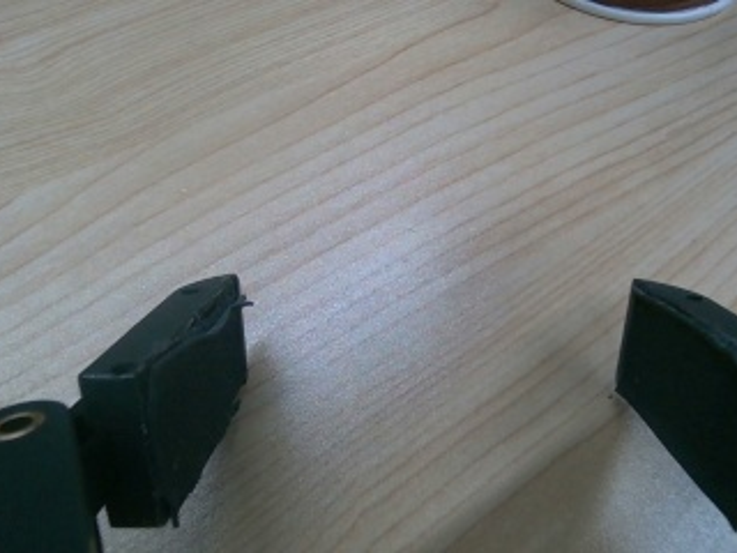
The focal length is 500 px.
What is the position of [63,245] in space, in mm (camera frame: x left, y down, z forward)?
(72, -7, 119)

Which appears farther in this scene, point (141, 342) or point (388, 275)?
point (388, 275)

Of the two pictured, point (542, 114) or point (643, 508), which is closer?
point (643, 508)

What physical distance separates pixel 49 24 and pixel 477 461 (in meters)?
0.18

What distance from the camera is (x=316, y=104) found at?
0.14 metres

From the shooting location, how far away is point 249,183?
0.423ft

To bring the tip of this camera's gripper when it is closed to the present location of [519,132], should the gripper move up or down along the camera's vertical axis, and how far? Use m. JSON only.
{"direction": "up", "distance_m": 0.048}

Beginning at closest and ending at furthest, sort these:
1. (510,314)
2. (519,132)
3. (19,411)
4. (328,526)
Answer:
(19,411), (328,526), (510,314), (519,132)

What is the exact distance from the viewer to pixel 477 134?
0.454 ft

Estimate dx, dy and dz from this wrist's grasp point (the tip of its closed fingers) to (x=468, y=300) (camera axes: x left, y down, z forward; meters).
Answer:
(-0.010, -0.002, 0.000)

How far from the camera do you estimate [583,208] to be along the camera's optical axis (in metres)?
0.13

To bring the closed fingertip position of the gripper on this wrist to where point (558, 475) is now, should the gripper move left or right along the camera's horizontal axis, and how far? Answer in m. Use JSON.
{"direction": "right", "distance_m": 0.024}

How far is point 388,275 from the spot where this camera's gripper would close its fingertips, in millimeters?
12

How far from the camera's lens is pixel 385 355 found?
107mm

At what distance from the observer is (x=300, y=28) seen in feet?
0.52

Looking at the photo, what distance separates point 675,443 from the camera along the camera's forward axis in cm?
7.6

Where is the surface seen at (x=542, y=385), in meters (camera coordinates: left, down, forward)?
(-0.036, 0.023, 0.103)

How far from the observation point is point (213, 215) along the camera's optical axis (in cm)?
12.4

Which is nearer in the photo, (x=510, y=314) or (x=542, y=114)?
(x=510, y=314)

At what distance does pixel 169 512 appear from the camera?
0.221 feet

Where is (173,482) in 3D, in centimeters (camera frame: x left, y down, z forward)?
(2.6, 2.8, 6.8)

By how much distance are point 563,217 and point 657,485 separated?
0.06 meters

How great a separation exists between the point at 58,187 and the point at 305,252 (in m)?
0.07

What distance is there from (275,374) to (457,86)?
3.91 inches

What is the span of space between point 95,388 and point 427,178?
0.306 feet

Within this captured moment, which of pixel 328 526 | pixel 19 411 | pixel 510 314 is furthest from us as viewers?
pixel 510 314

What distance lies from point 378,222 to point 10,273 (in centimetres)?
8.6
